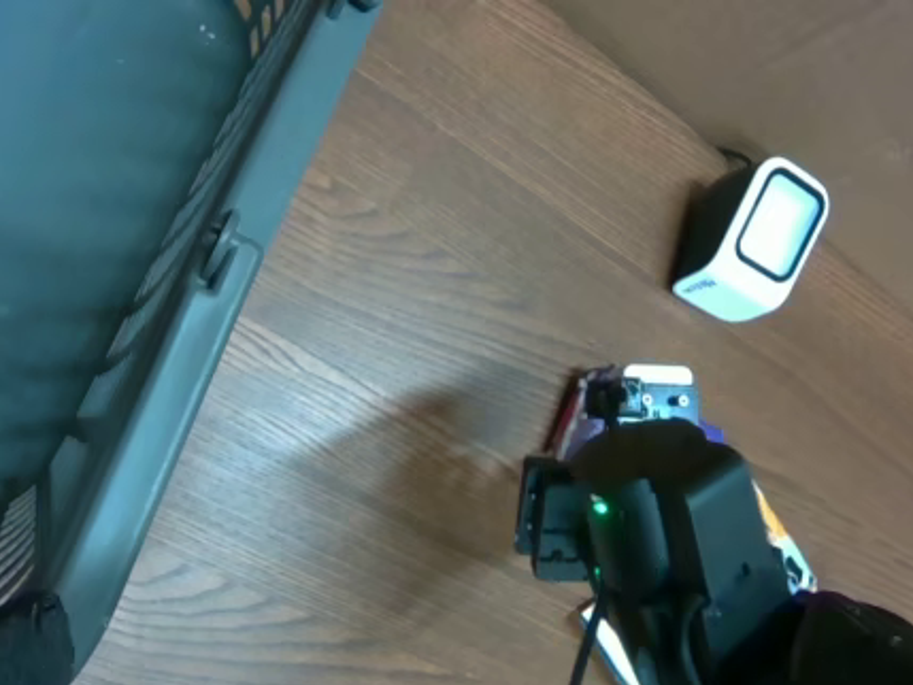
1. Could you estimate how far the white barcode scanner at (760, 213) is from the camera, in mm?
574
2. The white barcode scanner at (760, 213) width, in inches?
4.3
